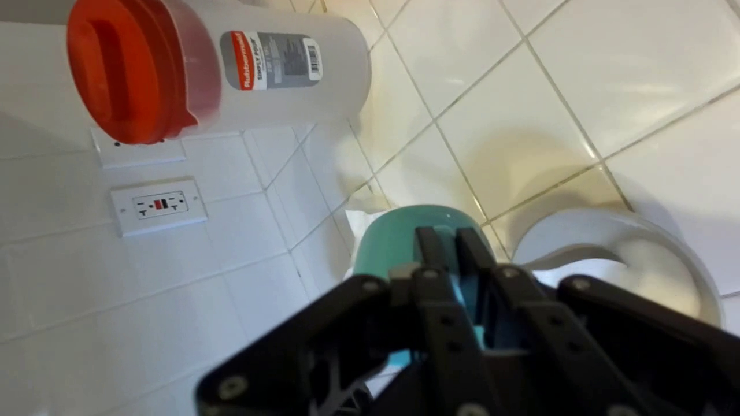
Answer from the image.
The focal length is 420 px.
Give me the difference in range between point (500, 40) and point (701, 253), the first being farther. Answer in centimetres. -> 7.2
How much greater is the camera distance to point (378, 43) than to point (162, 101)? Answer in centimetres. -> 12.9
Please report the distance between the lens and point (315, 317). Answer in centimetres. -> 10.6
